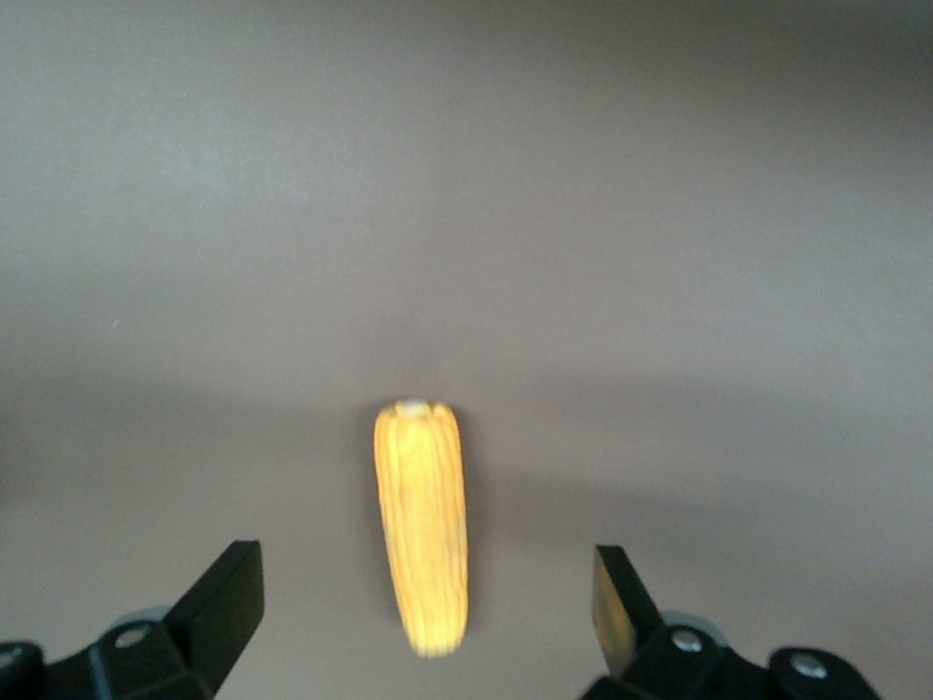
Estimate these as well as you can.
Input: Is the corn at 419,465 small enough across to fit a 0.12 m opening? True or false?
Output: True
